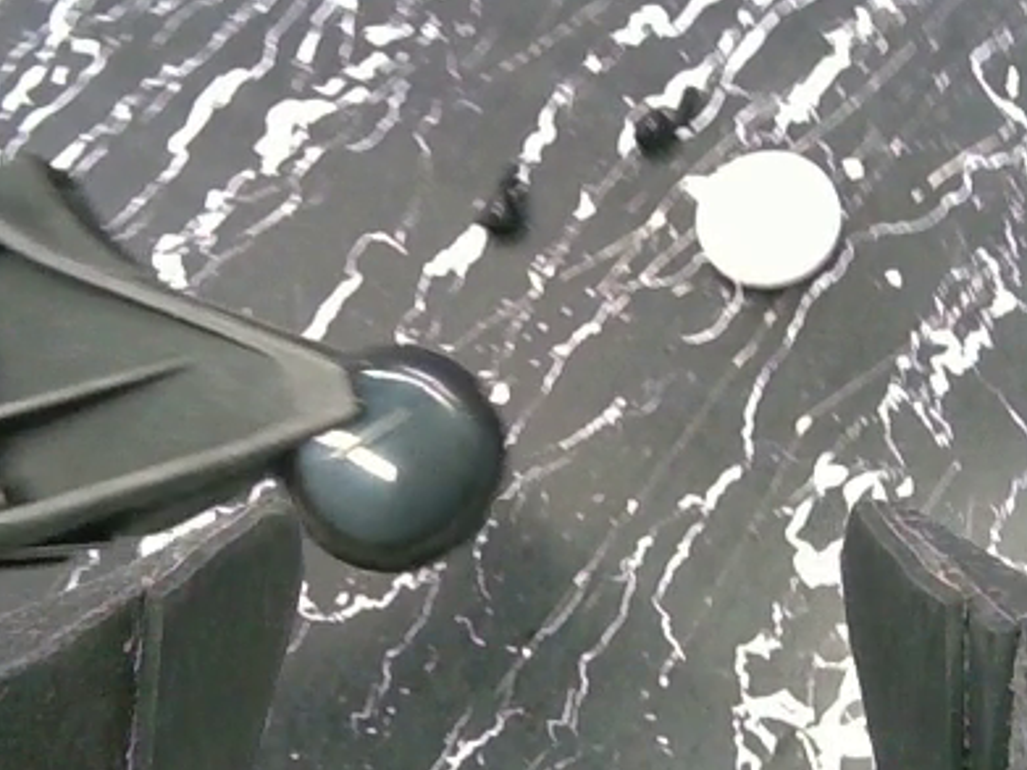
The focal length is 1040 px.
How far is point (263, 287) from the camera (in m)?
0.437
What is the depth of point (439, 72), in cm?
45.8
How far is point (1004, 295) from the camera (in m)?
0.340
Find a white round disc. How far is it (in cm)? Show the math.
Location: (768, 214)
Edges: (704, 252), (833, 187)
Apparent size = √((833 − 704)² + (252 − 187)²) = 144 px
True size ≈ 5.0 cm
Distance = focal length × true size / apparent size = 1040 × 5.0 / 144 = 36.1 cm
